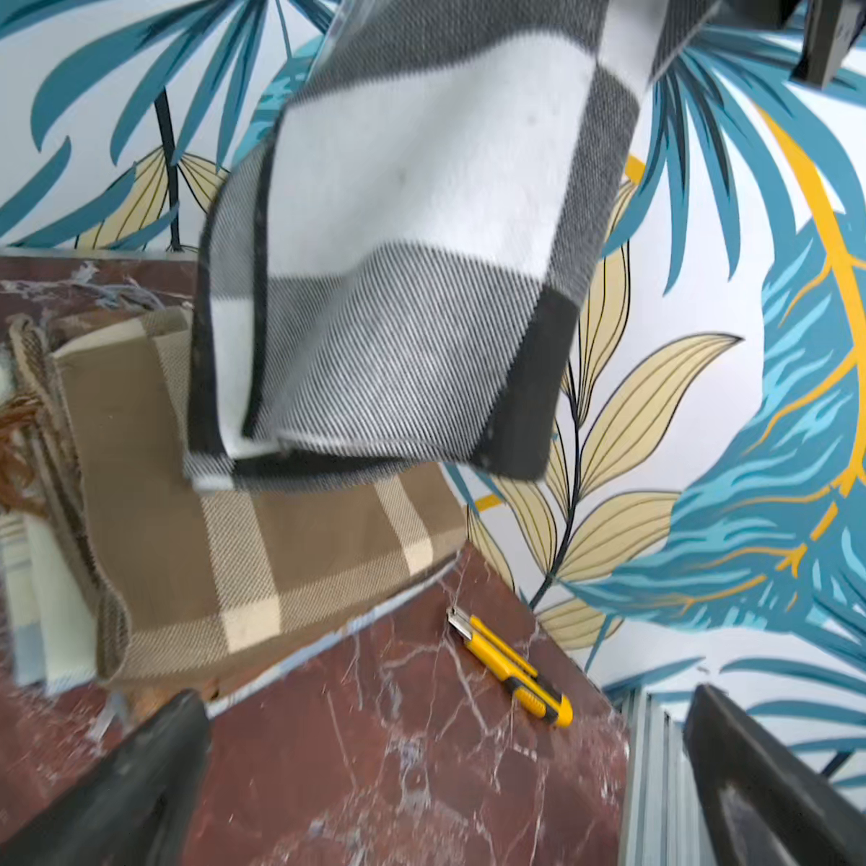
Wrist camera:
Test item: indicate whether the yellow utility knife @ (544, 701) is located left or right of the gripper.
Right
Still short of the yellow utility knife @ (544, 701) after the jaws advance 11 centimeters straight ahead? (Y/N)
Y
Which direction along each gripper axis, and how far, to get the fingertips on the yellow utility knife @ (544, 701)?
9.6 centimeters to the right; 33.9 centimeters down; 24.3 centimeters forward
